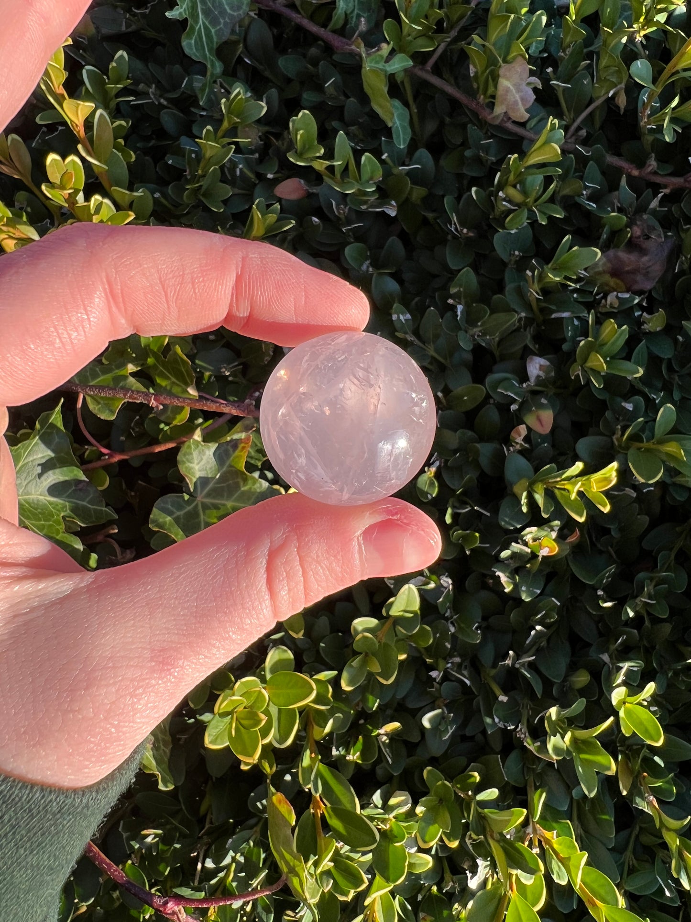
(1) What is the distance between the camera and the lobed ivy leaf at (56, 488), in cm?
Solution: 22.7
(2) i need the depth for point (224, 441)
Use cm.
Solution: 22.9
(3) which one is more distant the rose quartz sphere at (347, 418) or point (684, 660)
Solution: point (684, 660)
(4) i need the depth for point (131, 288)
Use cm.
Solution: 20.9
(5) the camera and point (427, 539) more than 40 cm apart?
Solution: No
